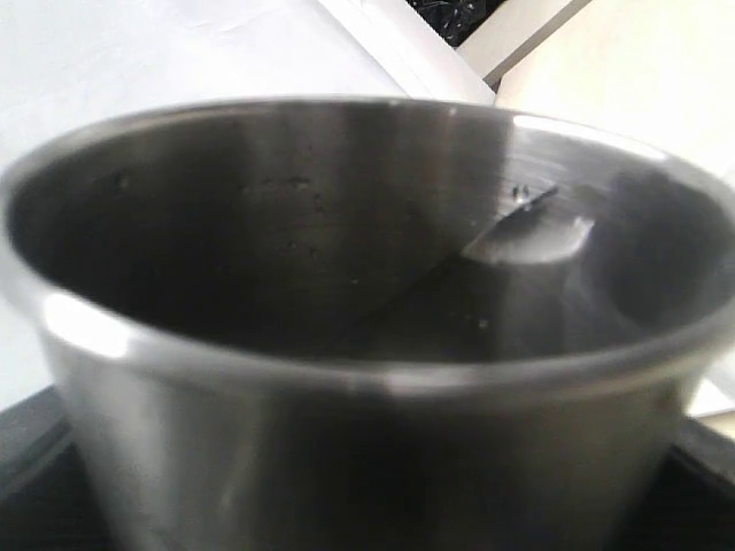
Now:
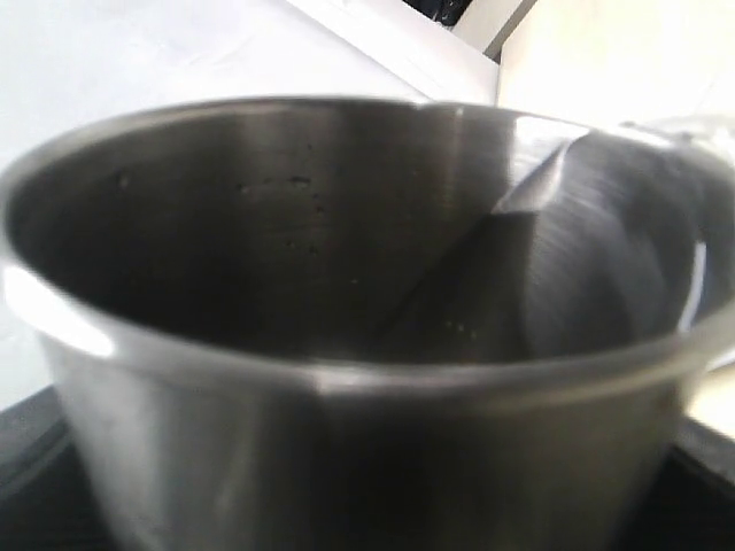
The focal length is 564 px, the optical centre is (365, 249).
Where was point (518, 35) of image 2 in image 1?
[521, 67]
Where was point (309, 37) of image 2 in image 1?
[320, 25]
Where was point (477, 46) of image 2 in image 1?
[477, 71]
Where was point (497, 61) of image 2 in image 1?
[495, 89]
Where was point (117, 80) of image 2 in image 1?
[120, 26]
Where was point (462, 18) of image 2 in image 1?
[465, 43]
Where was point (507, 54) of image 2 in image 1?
[506, 84]
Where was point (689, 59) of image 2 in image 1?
[683, 124]
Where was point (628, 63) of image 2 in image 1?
[623, 117]
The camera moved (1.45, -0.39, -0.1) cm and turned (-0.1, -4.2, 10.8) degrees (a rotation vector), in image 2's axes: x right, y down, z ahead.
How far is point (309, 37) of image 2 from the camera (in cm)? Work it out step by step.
Match in image 1: (320, 25)
Lens distortion: small
Corrected for the turn = (320, 25) rotated by (0.1, 4.2, -10.8) degrees = (320, 34)
Parallax in x = 320 - 309 = 11 px
Pixels from centre = 320 - 365 = -45 px
Depth = (focal length * move right - pixels from centre * move ahead) / parallax = (564 * 1.45 - (-45) * (-0.1)) / 11 = (817.8 - 4.5) / 11 = 813.3 / 11 = 73.9 cm
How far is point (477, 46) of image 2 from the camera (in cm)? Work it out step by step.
Match in image 1: (477, 71)
Lens distortion: small
Corrected for the turn = (477, 71) rotated by (0.1, 4.2, -10.8) degrees = (484, 45)
Parallax in x = 484 - 477 = 7 px, too small to triangulate
Depth: about 109.1 cm
